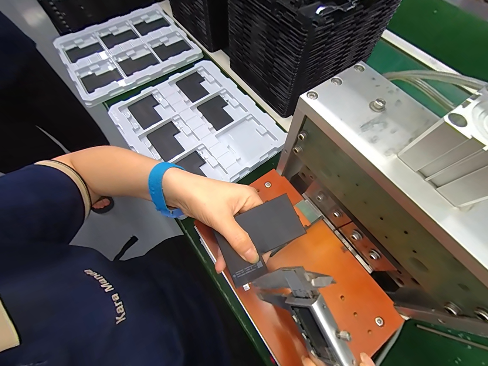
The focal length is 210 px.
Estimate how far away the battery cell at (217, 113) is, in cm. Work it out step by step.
Opposite edges: (208, 100), (224, 126)
Actual size ≈ 7.1 cm
Apparent size = √((224 − 208)² + (126 − 100)²) = 31 px
Depth = focal length × actual size ÷ apparent size = 210 × 7.1 ÷ 31 = 48.1 cm
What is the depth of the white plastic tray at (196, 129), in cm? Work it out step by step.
Opposite edges: (145, 88), (240, 179)
Actual size ≈ 29.4 cm
Apparent size = √((240 − 145)² + (179 − 88)²) = 132 px
Depth = focal length × actual size ÷ apparent size = 210 × 29.4 ÷ 132 = 46.8 cm
